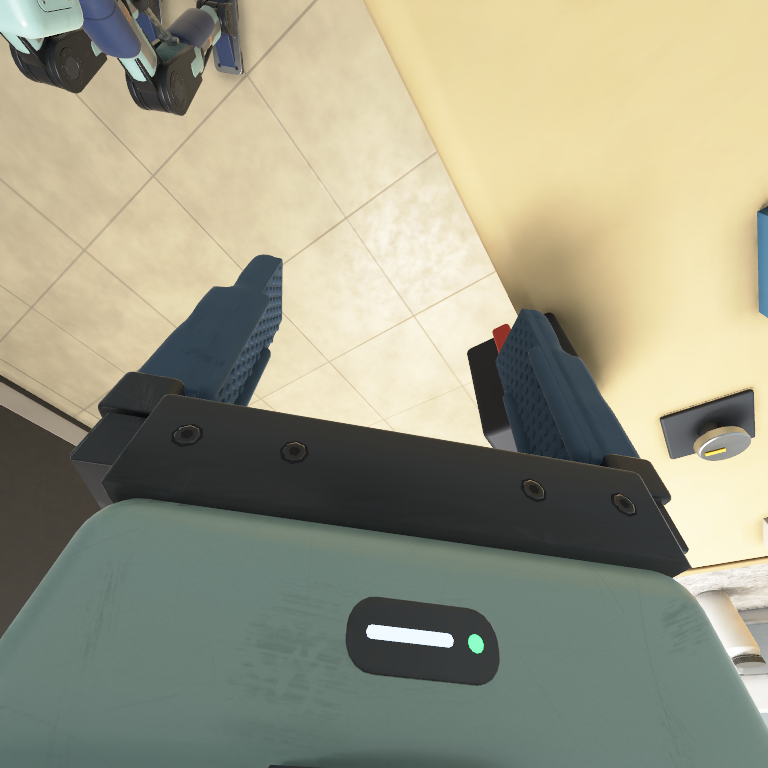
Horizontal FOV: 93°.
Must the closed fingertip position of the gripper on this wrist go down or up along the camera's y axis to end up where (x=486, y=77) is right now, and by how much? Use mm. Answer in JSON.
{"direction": "up", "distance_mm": 239}

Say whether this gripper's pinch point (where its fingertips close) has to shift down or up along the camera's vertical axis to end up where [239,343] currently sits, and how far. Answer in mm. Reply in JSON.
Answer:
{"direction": "down", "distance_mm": 18}

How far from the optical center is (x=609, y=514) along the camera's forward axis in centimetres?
6.5

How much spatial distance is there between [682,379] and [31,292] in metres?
2.151

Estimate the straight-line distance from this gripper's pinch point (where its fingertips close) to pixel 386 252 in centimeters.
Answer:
124.5

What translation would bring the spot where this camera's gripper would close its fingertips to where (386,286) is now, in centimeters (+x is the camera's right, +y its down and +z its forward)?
(0.4, -34.7, 124.9)

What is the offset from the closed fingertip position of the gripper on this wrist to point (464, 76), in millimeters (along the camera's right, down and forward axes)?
(64, -240, 167)

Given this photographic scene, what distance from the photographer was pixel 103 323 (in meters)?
1.580

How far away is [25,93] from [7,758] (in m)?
1.686

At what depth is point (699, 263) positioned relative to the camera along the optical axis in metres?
0.414

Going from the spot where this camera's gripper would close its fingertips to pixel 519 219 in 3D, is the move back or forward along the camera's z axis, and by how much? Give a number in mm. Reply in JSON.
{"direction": "forward", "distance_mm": 242}

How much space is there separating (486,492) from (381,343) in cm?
152.6

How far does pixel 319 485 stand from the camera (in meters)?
0.058

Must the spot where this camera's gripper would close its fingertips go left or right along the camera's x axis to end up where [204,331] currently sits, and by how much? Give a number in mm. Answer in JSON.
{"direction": "left", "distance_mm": 53}

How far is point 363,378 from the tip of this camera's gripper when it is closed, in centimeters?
156.7

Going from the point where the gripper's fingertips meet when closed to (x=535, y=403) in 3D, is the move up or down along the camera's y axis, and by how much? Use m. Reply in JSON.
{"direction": "down", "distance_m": 0.036}

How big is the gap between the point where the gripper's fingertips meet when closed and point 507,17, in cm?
31.6

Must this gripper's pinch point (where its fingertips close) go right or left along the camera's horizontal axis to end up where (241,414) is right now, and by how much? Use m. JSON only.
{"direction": "left", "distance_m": 0.032}

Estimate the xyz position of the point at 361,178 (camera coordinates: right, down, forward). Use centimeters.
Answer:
(-7.2, -65.6, 115.9)

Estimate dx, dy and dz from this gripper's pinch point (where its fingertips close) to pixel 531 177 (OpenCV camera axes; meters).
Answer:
(0.143, -0.179, 0.215)
